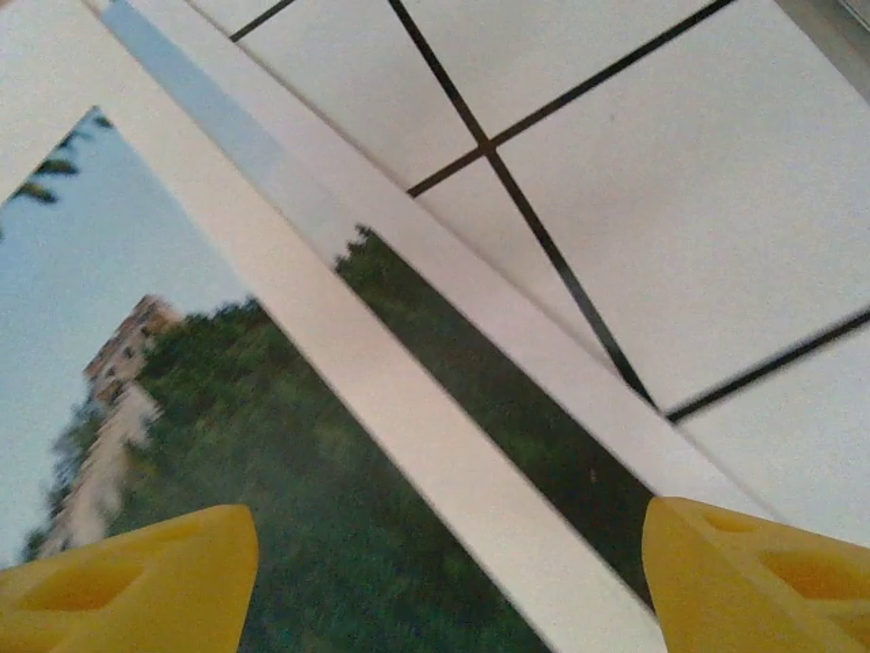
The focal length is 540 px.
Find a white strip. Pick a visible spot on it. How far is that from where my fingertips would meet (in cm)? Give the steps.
Where the fingertips would meet: at (446, 530), depth: about 9.3 cm
White strip: at (650, 448), depth: about 14.6 cm
Ahead = object depth - fingertip depth = 14.6 - 9.3 = 5.3 cm
Right of the fingertips: about 5.7 cm
Down from the fingertips: about -0.3 cm
Distance = sqrt(ahead^2 + right^2 + down^2) = sqrt(5.3^2 + 5.7^2 + (-0.3)^2) = 7.8 cm
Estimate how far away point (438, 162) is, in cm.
17.8
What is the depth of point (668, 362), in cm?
14.9
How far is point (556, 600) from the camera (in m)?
0.144
